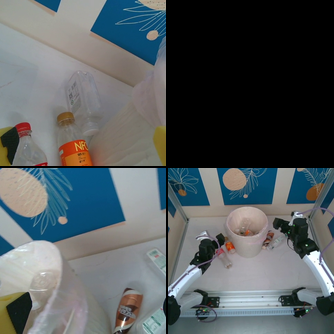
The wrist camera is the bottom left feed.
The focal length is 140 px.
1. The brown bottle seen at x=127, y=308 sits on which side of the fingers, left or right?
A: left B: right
B: right
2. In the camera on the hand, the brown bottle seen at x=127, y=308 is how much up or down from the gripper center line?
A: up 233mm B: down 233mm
B: down 233mm
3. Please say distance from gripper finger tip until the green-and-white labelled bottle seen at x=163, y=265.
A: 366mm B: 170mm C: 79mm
A: 366mm
